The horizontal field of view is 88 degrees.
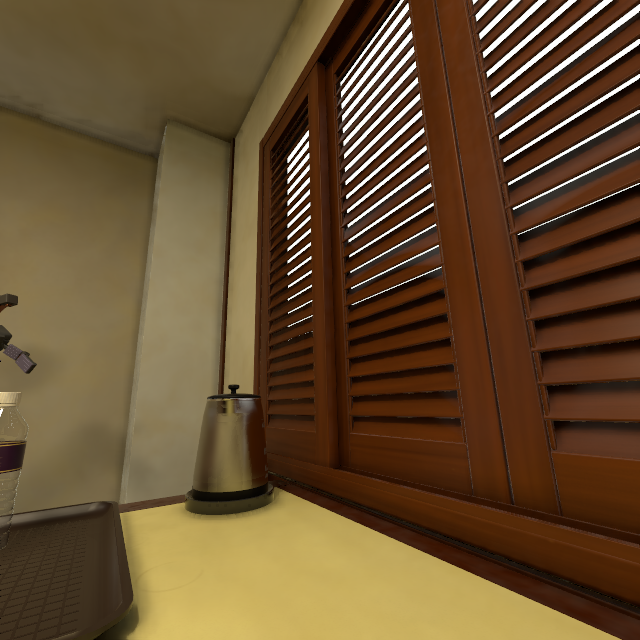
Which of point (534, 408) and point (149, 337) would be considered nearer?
point (534, 408)

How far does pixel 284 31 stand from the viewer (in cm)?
128.8

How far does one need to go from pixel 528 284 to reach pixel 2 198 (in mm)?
2077

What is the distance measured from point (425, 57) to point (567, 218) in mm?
468

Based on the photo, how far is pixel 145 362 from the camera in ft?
4.475

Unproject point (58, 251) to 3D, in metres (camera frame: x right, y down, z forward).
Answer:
(-1.240, -0.325, 1.564)

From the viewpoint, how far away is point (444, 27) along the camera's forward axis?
2.055 feet

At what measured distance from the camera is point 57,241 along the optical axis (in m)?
1.571

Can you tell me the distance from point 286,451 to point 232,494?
0.300 m

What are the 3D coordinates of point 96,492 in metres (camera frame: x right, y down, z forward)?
(-0.977, 0.754, 1.442)

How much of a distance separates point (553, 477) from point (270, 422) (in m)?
0.766

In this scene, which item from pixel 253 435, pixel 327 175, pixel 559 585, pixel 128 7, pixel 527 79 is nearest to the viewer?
pixel 559 585

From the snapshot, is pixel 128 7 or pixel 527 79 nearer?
pixel 527 79

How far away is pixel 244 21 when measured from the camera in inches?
49.24

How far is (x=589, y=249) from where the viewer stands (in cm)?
40.4

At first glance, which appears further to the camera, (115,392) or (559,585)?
(115,392)

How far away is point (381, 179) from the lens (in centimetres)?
73.8

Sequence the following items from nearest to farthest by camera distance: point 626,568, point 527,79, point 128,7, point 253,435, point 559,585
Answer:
1. point 626,568
2. point 559,585
3. point 527,79
4. point 253,435
5. point 128,7

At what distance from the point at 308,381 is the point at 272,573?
512mm

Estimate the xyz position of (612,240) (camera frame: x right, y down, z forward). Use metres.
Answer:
(0.343, -0.093, 0.387)

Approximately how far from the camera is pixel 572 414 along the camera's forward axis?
0.391m

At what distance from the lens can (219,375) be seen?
4.912 ft

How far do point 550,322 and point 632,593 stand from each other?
0.919 feet
